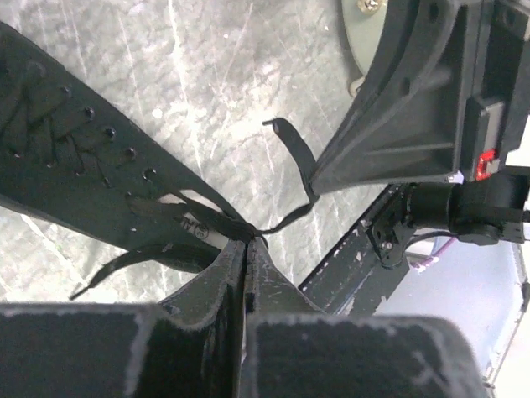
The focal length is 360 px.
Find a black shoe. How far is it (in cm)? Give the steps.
Location: (18, 133)
Edge pixels: (8, 207), (88, 87)
Size in the image = √((88 − 8)² + (207 − 87)²) = 144 px
Real size ≈ 8.4 cm
Depth = focal length × real size ÷ size in the image = 360 × 8.4 ÷ 144 = 21.0 cm
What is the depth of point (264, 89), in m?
0.347
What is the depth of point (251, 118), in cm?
33.9
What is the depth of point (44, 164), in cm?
20.5
